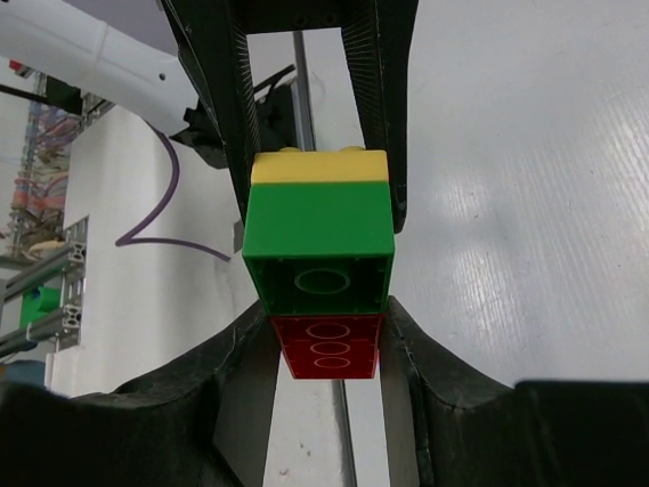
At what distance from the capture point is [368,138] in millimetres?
127

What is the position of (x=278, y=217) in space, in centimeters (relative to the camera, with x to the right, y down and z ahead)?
(-1.0, -0.6, 9.6)

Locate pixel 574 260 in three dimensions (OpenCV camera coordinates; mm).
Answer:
(198, 13, 344)

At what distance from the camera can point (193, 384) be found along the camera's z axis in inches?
2.99

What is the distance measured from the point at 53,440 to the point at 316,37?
62.4 cm

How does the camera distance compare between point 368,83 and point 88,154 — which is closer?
point 368,83

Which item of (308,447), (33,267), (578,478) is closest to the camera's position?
(578,478)

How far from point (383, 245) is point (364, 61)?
0.058 meters

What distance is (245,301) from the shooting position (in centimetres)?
56.1

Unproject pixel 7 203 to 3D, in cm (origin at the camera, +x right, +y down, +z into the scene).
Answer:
(-138.0, -17.4, 200.1)

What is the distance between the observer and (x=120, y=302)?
28.55 inches

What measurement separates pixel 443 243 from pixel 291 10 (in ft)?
1.001

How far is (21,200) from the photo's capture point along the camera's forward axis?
2.002 m

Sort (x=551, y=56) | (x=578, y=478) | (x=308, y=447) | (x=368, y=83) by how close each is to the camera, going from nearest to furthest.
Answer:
1. (x=578, y=478)
2. (x=368, y=83)
3. (x=551, y=56)
4. (x=308, y=447)

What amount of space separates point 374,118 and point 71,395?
0.804m

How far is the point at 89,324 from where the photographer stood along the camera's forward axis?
0.761m

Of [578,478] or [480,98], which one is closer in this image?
[578,478]

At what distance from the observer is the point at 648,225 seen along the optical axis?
0.319m

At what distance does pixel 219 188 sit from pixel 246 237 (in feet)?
1.878

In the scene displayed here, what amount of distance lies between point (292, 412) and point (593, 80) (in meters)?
0.421

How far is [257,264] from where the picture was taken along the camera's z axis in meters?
0.098

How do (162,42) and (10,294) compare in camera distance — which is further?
(10,294)

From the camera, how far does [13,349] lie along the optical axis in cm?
87.4
